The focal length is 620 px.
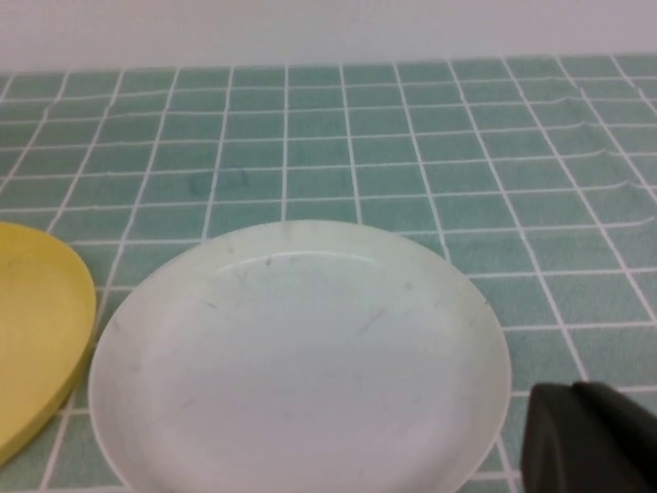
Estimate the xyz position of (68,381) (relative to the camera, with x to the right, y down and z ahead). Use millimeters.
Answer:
(-118, 60, 292)

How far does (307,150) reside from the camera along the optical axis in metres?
0.481

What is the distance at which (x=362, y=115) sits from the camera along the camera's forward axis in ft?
1.715

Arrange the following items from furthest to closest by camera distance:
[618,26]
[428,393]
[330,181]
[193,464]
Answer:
[618,26] → [330,181] → [428,393] → [193,464]

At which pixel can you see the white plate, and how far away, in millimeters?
(299, 359), 316 millimeters

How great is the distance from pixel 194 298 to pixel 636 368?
0.234 meters

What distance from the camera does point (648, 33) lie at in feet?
1.949

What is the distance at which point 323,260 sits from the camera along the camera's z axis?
36.9 cm

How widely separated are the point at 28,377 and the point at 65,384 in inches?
1.32

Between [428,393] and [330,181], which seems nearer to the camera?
[428,393]

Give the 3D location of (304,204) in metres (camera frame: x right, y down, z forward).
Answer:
(-0.011, -0.034, 0.426)

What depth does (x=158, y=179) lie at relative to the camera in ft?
1.482

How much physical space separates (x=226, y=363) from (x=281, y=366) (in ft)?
0.093

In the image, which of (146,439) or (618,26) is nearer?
(146,439)

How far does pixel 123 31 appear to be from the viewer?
0.562m

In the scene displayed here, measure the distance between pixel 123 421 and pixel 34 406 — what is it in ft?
0.155

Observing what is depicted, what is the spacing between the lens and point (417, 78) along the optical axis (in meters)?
0.573

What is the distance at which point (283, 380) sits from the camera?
0.307m
